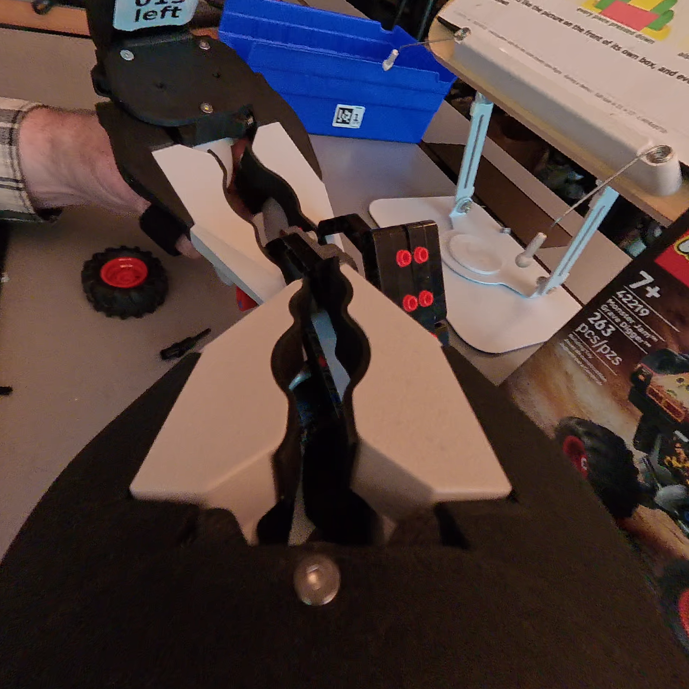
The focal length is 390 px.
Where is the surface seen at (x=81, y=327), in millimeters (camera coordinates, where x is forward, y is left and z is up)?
(256, 181, 13)

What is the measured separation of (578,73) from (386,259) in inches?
10.05

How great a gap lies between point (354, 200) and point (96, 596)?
44.3 cm

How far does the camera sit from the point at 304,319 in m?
0.12

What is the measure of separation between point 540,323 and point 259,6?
58.6 cm

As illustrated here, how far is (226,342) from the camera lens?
95 mm

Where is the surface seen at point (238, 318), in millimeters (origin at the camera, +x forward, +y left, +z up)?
(297, 83, 22)

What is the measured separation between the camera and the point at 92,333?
256mm

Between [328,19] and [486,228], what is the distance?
16.84 inches

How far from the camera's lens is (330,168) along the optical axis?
0.47 metres

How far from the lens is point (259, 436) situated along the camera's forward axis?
0.241 feet

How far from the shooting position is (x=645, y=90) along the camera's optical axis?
0.800ft

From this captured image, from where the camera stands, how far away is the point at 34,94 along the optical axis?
40.1 centimetres

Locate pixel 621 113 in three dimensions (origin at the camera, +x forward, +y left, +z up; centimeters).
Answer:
(24.6, -17.6, 14.9)

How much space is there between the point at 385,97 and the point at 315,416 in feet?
1.65

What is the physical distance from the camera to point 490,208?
1.680ft

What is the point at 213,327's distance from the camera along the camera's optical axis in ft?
0.94
